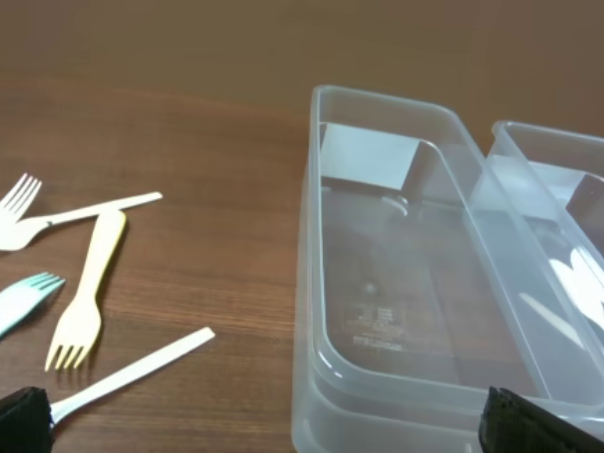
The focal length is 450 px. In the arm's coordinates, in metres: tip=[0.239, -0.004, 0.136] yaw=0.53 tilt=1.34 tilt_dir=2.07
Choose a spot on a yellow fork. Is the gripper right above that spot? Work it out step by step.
Yellow fork: at (89, 297)
Where the gripper would land: below the picture
Error right in the picture ≈ -0.098 m
Error up in the picture ≈ 0.158 m
Picture right, in the arm's axes = (cos(yaw), sin(yaw)) = (cos(0.53), sin(0.53)) = (0.863, 0.506)
Picture up, in the arm's axes = (-sin(yaw), cos(yaw)) = (-0.506, 0.863)
Move = error right × picture right + error up × picture up = -0.098 × (0.863, 0.506) + 0.158 × (-0.506, 0.863) = (-0.165, 0.087) m
Target = tip + move = (0.239, -0.004) + (-0.165, 0.087) = (0.074, 0.083) m
Distance to move = √((-0.165)² + 0.087²) = 0.187 m
Lined up (within 0.02 m)? 0.187 ≥ 0.02, so no
